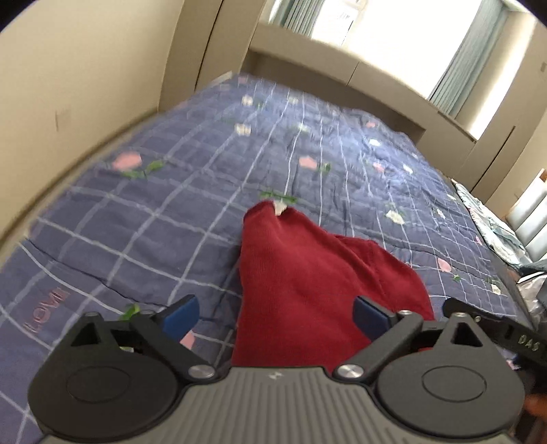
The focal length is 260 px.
[request] Would you say pixel (232, 114) lies more than 40 in from where the camera is? Write 1 for yes and 0 for no.
[reply] 0
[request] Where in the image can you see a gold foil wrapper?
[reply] I don't see any gold foil wrapper in this image.
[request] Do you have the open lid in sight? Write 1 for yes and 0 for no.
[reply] 0
[request] Pixel (451, 90) and pixel (399, 118): distance?
[reply] ~29 in
[request] Give the pixel coordinates of the red knit garment.
[reply] (308, 283)
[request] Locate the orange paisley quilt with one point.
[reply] I can't tell, because I don't see any orange paisley quilt.
[request] Where in the image can you see the blue checked quilt?
[reply] (171, 205)
